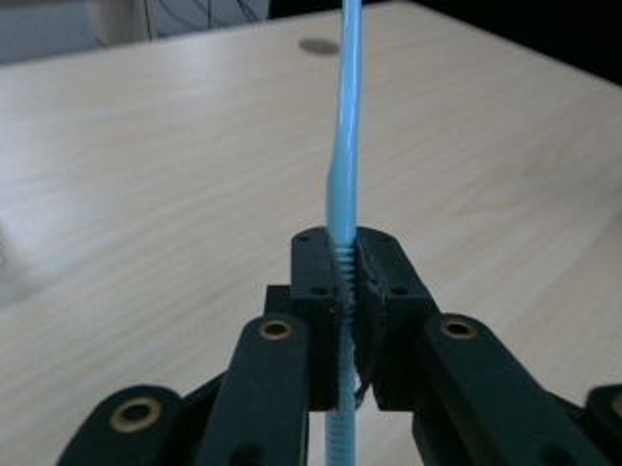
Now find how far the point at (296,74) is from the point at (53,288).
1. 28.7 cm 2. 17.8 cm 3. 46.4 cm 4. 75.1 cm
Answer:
1
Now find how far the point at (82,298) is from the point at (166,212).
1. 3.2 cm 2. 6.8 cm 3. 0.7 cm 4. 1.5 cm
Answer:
2
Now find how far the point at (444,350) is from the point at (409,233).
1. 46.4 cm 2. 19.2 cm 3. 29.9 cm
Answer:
2
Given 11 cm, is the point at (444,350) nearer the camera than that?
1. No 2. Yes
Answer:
2
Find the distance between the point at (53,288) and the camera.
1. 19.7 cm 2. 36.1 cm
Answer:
1
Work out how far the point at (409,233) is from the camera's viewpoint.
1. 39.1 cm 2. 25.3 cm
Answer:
2
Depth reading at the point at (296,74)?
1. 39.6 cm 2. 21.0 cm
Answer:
1
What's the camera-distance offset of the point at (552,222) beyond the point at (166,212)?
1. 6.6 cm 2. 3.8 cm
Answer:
2
